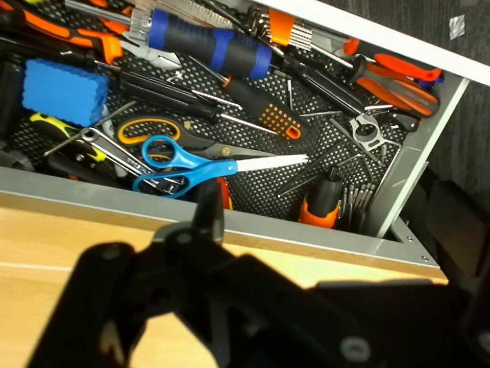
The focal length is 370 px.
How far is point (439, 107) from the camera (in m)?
0.450
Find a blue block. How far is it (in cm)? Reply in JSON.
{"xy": [65, 91], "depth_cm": 39.0}
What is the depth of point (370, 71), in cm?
43.5
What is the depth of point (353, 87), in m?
0.455
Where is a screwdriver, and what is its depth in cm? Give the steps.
Pixel: (263, 106)
Edge pixels: (199, 65), (306, 135)
Size in the image = √((306 - 199)² + (135 - 65)²) = 128 px
Actual size ≈ 15.5 cm
Distance = focal length × actual size / size in the image = 370 × 15.5 / 128 = 44.8 cm
